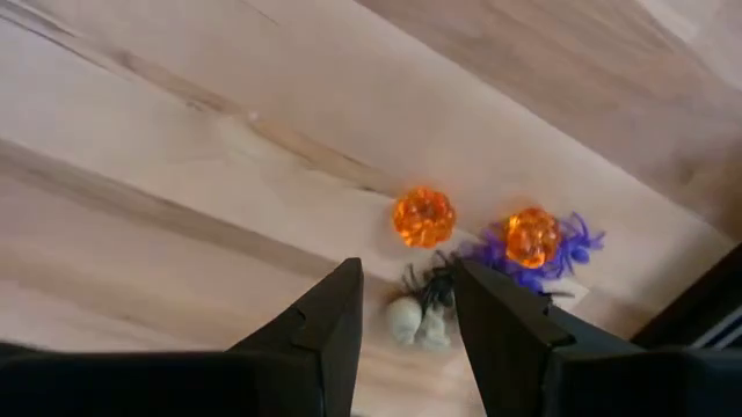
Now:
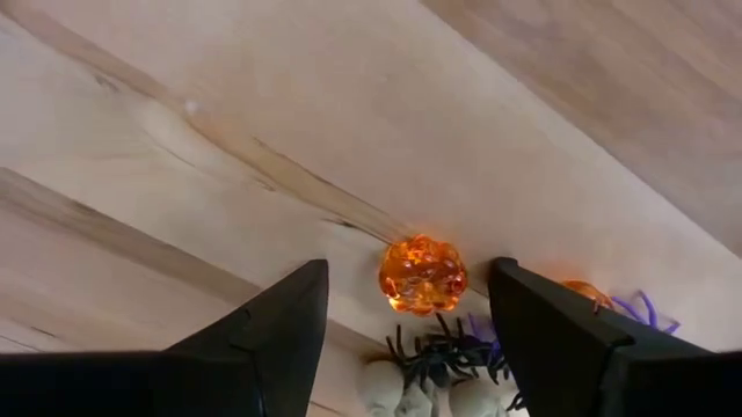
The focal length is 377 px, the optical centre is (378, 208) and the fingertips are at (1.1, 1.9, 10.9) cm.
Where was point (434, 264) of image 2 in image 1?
[431, 209]
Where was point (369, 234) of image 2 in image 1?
[383, 194]
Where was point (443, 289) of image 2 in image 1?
[440, 226]
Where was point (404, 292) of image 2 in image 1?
[412, 233]
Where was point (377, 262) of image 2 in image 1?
[390, 214]
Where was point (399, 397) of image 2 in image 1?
[419, 323]
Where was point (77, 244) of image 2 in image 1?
[162, 234]
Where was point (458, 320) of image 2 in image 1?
[452, 254]
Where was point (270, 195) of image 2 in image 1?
[312, 175]
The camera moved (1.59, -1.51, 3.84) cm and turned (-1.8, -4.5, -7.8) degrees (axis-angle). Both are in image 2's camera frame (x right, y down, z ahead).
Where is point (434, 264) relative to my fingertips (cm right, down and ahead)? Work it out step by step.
Match in image 1: (431, 209)
Lens distortion: small
Without the rotation = (431, 209) rotated by (1.8, 4.5, 7.8) degrees = (462, 206)
Disparity in y = 206 - 264 = -58 px
Pixels from centre = 206 - 208 = -2 px
Depth = (focal length * move down - pixels from centre * move ahead) / disparity = (377 * (-1.51) - (-2) * 3.84) / (-58) = (-569.27 - (-7.68)) / (-58) = -561.59 / (-58) = 9.7 cm
Right of the camera = (x - centre x) * depth / focal length = (434 - 378) * 9.7 / 377 = 1.4 cm
Down from the camera = (y - centre y) * depth / focal length = (264 - 208) * 9.7 / 377 = 1.4 cm
Offset = (right, down, depth) - fingertips = (1.4, 1.4, 9.7) - (1.1, 1.9, 10.9) = (0.3, -0.5, -1.2) cm
If I closed now, would that point be between the fingertips? yes
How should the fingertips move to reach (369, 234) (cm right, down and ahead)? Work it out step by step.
Match in image 1: (383, 194)
Lens distortion: small
Without the rotation = (383, 194) rotated by (1.8, 4.5, 7.8) degrees = (415, 185)
Disparity in y = 185 - 234 = -49 px
Pixels from centre = 185 - 208 = -23 px
Depth = (focal length * move down - pixels from centre * move ahead) / disparity = (377 * (-1.51) - (-23) * 3.84) / (-49) = (-569.27 - (-88.32)) / (-49) = -480.95 / (-49) = 9.8 cm
Right of the camera = (x - centre x) * depth / focal length = (369 - 378) * 9.8 / 377 = -0.2 cm
Down from the camera = (y - centre y) * depth / focal length = (234 - 208) * 9.8 / 377 = 0.7 cm
Offset = (right, down, depth) - fingertips = (-0.2, 0.7, 9.8) - (1.1, 1.9, 10.9) = (-1.3, -1.2, -1.1) cm
If I closed now, would that point be between the fingertips? maybe
